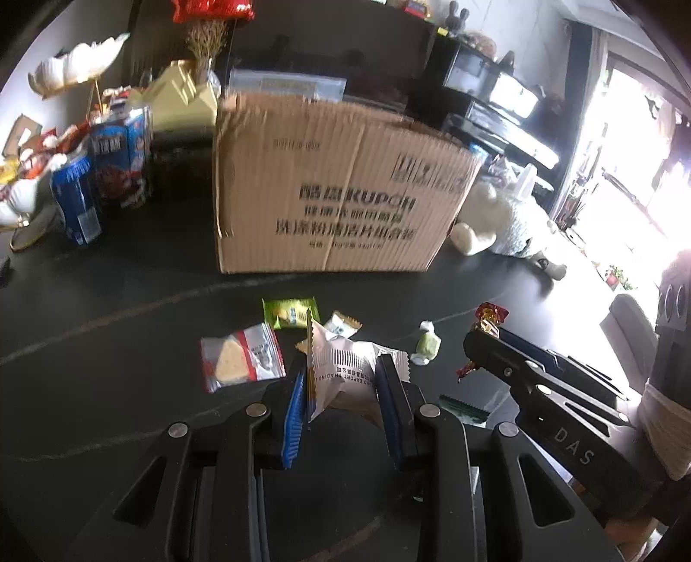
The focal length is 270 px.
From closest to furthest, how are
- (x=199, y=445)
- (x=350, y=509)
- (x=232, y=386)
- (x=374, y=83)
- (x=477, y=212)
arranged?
(x=199, y=445) < (x=350, y=509) < (x=232, y=386) < (x=477, y=212) < (x=374, y=83)

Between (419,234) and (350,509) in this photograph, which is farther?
(419,234)

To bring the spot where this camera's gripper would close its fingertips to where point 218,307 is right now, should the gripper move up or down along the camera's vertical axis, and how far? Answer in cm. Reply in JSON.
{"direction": "up", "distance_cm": 2.3}

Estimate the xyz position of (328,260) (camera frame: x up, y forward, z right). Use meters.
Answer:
(0.032, 0.253, -0.014)

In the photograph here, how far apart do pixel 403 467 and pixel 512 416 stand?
0.216 m

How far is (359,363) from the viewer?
0.109 meters

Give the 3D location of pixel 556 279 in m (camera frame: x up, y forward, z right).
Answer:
(0.029, 0.411, 0.436)

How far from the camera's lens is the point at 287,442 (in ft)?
0.222

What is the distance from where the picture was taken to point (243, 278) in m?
0.240

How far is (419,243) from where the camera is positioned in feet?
0.867

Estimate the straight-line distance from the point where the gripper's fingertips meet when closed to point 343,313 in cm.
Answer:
11.1

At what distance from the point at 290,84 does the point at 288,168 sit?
31.2 centimetres

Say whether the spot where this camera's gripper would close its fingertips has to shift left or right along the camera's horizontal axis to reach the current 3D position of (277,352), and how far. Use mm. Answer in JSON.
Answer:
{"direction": "left", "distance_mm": 48}

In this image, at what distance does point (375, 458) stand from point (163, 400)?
0.514 ft

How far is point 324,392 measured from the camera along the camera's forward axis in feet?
0.321

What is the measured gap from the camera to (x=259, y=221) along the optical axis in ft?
0.656

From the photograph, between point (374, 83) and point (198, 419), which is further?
point (374, 83)

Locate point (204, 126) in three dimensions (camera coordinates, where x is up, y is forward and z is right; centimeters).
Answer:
(25.8, 30.9, -21.2)

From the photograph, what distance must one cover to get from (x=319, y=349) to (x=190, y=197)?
0.326 meters

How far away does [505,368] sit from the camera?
0.115m

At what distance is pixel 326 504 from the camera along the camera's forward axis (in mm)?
131

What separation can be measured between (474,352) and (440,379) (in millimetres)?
87

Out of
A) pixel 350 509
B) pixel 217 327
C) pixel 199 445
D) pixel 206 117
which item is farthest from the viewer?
pixel 206 117

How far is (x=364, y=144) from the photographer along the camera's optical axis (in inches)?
6.75

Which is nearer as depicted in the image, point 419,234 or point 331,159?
point 331,159

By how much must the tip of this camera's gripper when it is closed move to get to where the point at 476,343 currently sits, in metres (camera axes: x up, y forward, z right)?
(0.006, 0.010, 0.079)

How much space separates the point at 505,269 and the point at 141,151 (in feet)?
1.856
